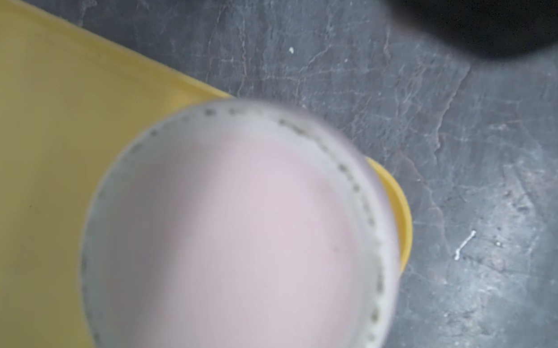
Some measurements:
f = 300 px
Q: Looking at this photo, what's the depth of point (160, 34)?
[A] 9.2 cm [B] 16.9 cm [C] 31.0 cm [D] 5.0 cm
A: B
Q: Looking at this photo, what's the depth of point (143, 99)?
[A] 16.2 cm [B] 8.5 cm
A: A
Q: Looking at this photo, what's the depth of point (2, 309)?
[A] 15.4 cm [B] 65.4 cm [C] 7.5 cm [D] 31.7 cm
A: A
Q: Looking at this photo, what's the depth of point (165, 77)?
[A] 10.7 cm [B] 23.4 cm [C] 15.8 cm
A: C
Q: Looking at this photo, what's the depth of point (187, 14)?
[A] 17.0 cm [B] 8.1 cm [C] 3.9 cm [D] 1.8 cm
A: A
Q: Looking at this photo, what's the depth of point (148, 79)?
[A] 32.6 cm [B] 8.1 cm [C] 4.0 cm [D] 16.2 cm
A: D
